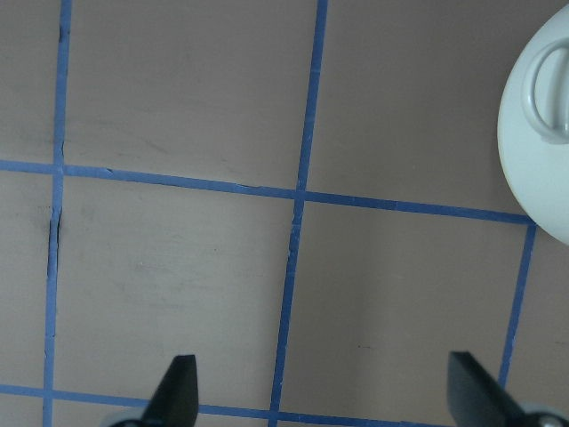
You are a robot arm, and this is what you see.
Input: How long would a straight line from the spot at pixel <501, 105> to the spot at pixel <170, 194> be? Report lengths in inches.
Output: 12.8 in
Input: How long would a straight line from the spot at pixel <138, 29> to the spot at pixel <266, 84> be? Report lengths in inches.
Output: 5.1 in
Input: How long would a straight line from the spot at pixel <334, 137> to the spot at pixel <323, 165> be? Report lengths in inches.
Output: 1.1 in
